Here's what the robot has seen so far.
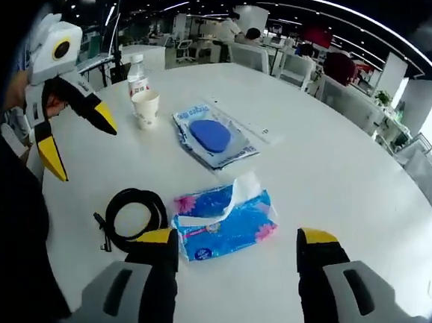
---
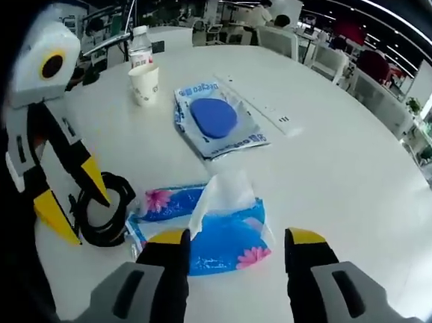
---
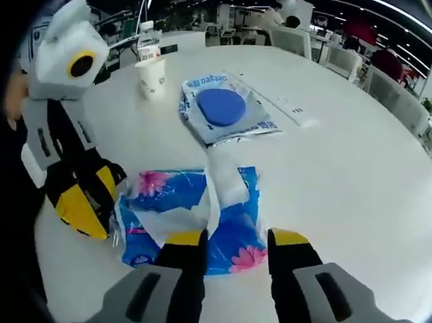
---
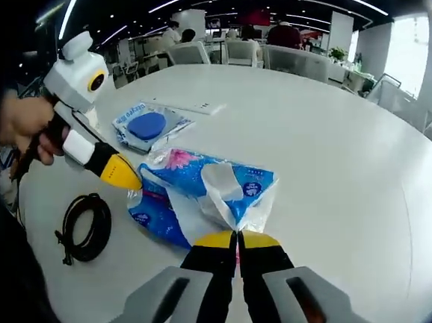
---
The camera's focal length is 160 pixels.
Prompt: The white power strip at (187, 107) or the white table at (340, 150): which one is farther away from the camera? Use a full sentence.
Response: From the camera's viewpoint, the farther of the white power strip at (187, 107) and the white table at (340, 150) is the white power strip.

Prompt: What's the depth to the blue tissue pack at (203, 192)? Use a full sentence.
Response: Looking through the camera, the blue tissue pack at (203, 192) is about 138mm away.

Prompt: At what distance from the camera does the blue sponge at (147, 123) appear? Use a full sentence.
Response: The camera is separated from the blue sponge at (147, 123) by 313mm.

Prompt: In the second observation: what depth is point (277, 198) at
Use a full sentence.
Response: Seen from the camera, point (277, 198) lies at a depth of 200mm.

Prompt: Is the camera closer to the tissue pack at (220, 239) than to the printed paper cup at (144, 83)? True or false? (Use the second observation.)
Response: True

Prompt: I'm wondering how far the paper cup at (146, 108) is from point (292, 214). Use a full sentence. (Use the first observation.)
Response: Measured in 3D, the distance from point (292, 214) to the paper cup at (146, 108) is 376mm.

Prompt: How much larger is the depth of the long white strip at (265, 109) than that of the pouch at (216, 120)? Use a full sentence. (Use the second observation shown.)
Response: The camera's distance to the long white strip at (265, 109) is greater than its distance to the pouch at (216, 120) by 58mm.

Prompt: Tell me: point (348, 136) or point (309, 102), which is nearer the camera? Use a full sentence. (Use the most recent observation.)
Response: Measured from the camera, the closer of point (348, 136) and point (309, 102) is point (348, 136).

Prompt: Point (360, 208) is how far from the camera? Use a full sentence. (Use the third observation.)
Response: In camera coordinates, point (360, 208) has a depth of 138mm.

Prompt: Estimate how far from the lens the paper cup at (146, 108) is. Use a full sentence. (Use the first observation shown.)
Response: The distance between the lens and the paper cup at (146, 108) is 326mm.

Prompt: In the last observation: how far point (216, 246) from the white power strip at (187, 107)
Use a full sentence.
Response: The distance from point (216, 246) to the white power strip at (187, 107) is 366mm.

